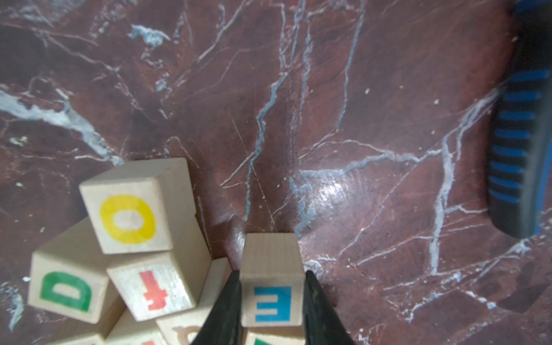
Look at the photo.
Compare pixel 172,194 with pixel 231,239: which one is closer to the camera?
pixel 172,194
Compare pixel 279,61 with pixel 357,330: which one is closer to the camera?
pixel 279,61
From the viewpoint of this shot, is pixel 50,282 under 20 centimeters away? Return a boolean.
true
Estimate the camera's range to pixel 201,140. In centimeters, please. Just the number.
9.6
How far does pixel 99,135 lie from the point of view of this shot, in centimeters? Just the number.
9.4
